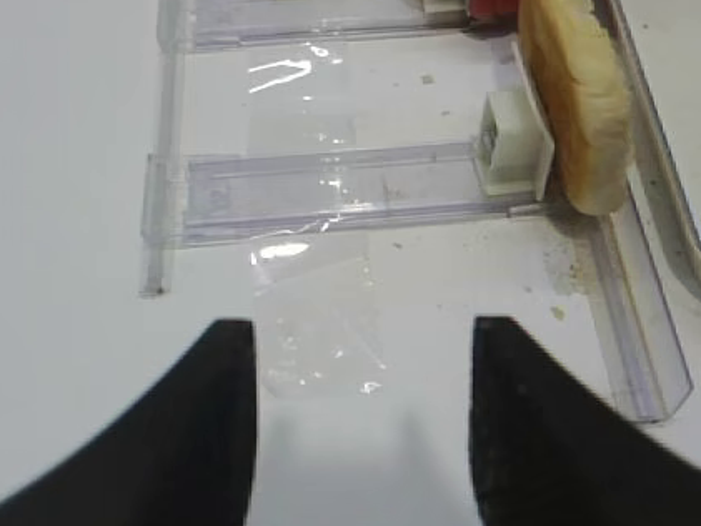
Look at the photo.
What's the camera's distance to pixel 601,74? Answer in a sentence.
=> The camera is separated from pixel 601,74 by 279 mm.
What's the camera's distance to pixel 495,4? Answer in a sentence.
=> The camera is separated from pixel 495,4 by 368 mm.
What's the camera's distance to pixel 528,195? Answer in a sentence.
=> The camera is separated from pixel 528,195 by 344 mm.
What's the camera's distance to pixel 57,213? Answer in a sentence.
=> The camera is separated from pixel 57,213 by 355 mm.
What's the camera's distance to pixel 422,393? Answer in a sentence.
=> The camera is separated from pixel 422,393 by 314 mm.
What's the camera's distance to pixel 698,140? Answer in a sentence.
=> The camera is separated from pixel 698,140 by 350 mm.
